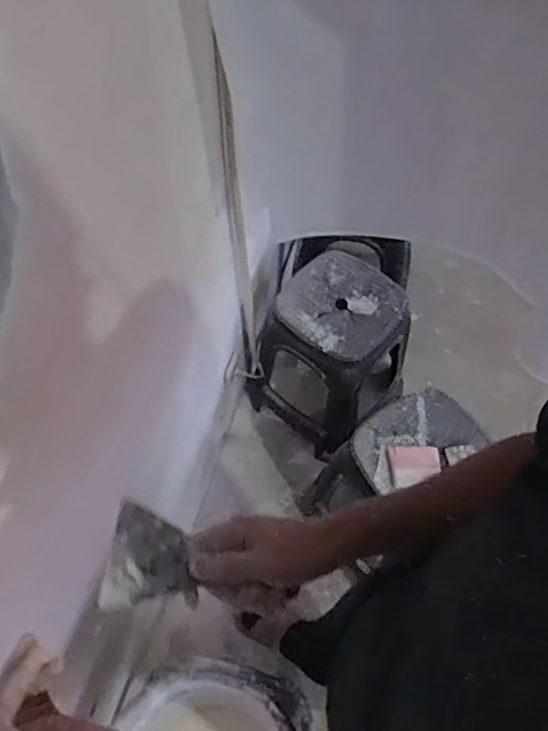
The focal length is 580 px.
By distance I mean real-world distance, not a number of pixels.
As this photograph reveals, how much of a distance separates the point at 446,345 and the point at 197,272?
107.7 cm

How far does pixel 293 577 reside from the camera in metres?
0.459

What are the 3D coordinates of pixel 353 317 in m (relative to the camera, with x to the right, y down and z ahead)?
(0.202, -0.121, 1.476)

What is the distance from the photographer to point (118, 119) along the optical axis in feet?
2.990

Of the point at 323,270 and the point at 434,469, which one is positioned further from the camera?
the point at 323,270

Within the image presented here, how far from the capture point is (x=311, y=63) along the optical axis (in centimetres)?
78.5

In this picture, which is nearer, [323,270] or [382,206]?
[382,206]

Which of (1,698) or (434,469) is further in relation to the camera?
(434,469)

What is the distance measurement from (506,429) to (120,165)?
140.4 cm

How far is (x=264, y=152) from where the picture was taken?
957 millimetres

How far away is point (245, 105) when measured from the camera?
88.5 centimetres

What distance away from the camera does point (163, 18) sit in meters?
0.772

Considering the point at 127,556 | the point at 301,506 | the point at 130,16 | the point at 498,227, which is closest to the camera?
the point at 127,556

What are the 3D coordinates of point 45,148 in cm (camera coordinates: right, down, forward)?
(-36.2, -34.4, 92.0)

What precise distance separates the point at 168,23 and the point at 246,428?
3.902 ft

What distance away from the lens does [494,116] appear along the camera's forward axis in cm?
79.8

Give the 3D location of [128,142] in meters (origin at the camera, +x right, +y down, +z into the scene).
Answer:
(-0.237, -0.364, 0.947)

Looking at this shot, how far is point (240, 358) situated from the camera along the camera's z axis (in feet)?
5.286

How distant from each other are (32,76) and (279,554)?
76.9 centimetres

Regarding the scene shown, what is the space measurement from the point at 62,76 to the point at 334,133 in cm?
41.0

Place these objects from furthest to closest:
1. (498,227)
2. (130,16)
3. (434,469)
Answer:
(434,469)
(498,227)
(130,16)

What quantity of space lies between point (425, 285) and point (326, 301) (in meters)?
0.807

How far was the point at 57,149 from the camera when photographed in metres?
0.926
